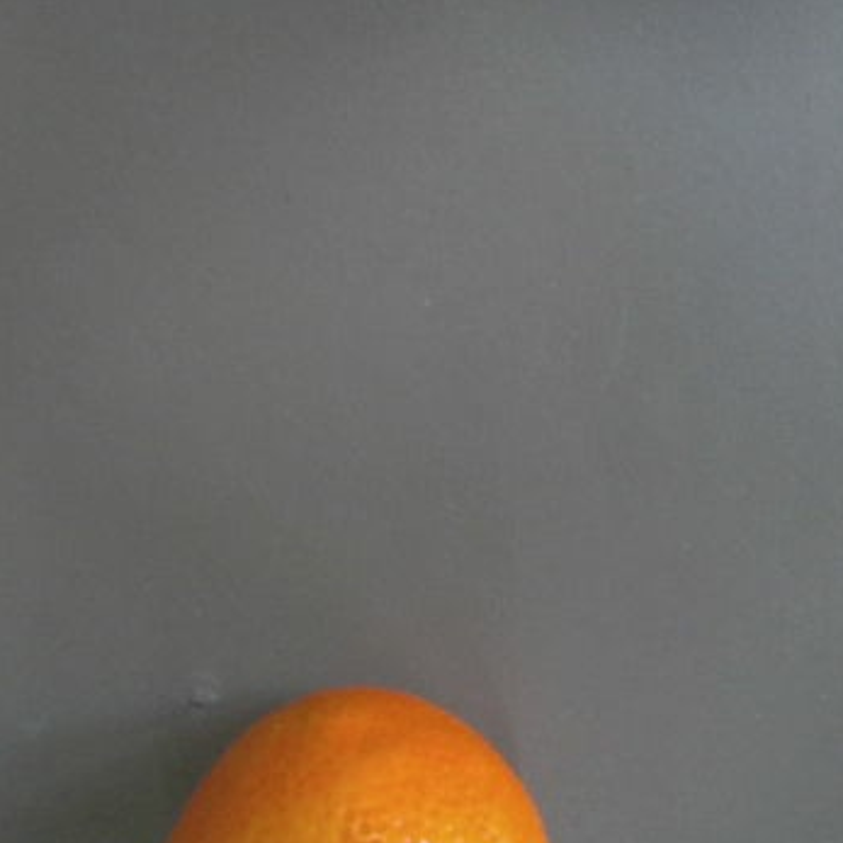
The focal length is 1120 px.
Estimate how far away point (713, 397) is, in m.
0.24
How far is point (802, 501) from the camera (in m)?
0.24
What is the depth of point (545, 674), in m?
0.23
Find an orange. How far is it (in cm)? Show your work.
Location: (360, 778)
Edge pixels: (207, 778), (518, 778)
Apparent size = 518 − 207 = 311 px
Physical size ≈ 5.7 cm
Distance = focal length × physical size / apparent size = 1120 × 5.7 / 311 = 20.5 cm
